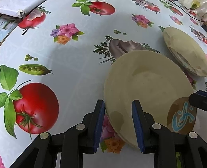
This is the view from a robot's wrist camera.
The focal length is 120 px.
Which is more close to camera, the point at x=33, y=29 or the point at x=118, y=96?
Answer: the point at x=118, y=96
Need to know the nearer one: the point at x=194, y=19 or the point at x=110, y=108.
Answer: the point at x=110, y=108
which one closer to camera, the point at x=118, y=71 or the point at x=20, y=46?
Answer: the point at x=118, y=71
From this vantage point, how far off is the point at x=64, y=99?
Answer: ~14.8 cm
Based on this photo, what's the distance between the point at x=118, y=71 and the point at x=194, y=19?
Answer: ~55.6 cm
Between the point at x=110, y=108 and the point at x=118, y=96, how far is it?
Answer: ~1.7 cm
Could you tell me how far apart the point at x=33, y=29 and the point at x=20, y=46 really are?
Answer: ~4.3 cm
